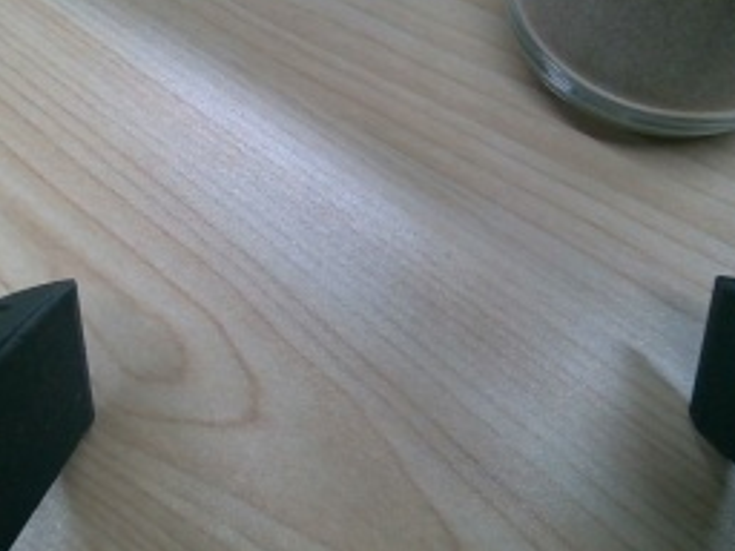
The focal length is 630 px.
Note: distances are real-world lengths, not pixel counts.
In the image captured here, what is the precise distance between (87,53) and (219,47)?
21 mm

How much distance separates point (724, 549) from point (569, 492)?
1.7 cm

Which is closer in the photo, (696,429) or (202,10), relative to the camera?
(696,429)

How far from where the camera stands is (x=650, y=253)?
3.36 inches

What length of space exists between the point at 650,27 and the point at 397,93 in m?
0.04

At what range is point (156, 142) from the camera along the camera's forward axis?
0.09 meters

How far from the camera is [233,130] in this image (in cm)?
9.0

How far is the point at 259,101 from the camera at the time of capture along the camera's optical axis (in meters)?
0.09

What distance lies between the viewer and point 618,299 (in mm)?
82

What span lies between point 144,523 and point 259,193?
0.04 meters

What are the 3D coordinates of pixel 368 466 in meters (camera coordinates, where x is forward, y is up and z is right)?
(0.071, -0.021, 0.000)

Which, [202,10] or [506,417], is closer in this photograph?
[506,417]

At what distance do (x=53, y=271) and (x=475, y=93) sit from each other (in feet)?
0.22

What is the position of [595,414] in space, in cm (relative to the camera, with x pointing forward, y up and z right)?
(7.5, -1.6, 2.7)

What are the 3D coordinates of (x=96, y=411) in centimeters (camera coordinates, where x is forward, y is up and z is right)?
(7.1, -1.6, -3.2)

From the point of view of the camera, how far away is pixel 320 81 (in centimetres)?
9.5

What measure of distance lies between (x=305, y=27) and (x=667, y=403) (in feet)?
0.25

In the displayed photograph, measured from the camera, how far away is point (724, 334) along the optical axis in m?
0.06

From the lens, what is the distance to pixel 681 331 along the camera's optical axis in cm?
8.1

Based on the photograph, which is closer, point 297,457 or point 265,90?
point 297,457

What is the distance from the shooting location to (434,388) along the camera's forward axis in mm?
75
